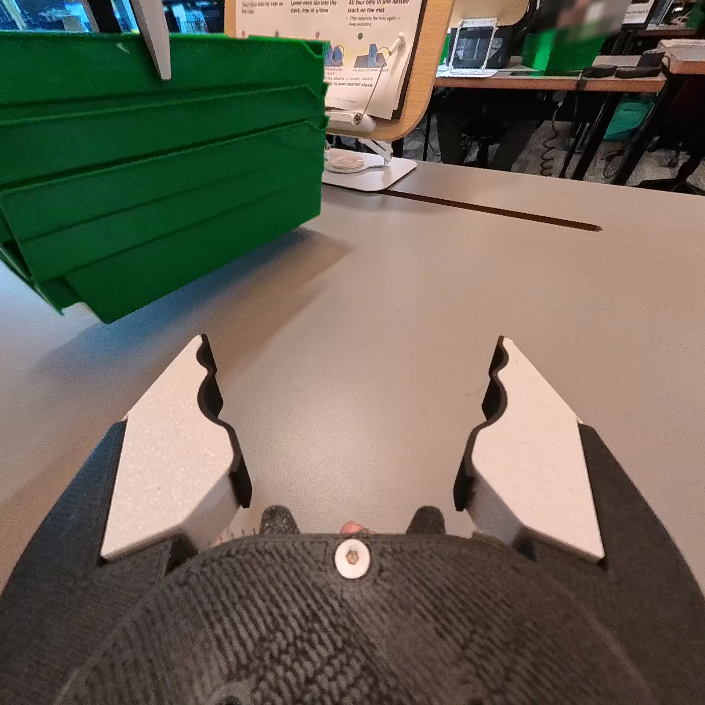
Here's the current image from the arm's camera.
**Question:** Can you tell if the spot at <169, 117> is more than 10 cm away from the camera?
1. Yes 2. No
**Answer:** 1.

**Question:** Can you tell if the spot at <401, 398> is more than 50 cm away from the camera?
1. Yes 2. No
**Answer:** 2.

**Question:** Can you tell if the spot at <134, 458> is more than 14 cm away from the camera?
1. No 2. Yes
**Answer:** 1.

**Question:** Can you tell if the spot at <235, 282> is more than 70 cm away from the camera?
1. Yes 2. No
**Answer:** 2.

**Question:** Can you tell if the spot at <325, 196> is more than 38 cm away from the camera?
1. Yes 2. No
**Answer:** 1.

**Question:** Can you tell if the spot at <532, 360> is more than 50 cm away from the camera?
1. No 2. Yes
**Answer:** 1.

